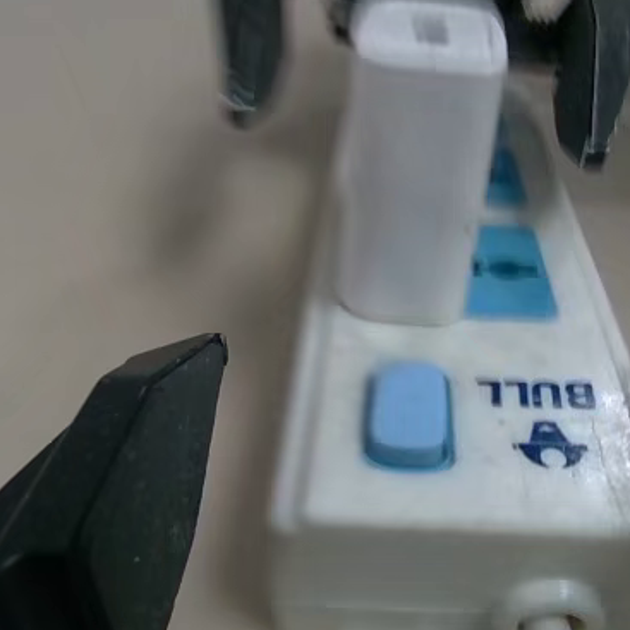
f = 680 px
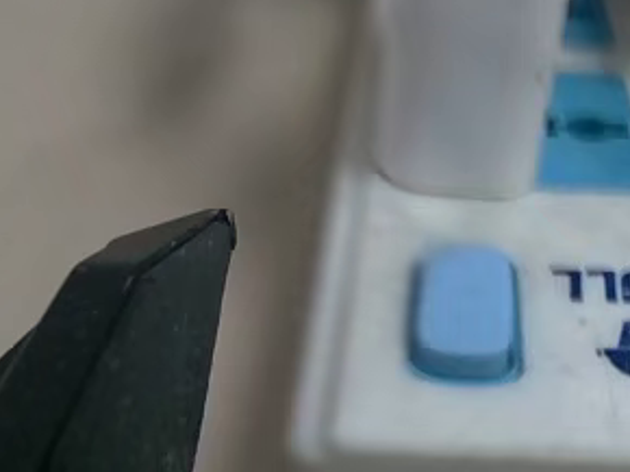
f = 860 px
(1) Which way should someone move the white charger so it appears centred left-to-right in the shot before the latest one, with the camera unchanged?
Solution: Left
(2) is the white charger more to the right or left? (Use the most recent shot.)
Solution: Right
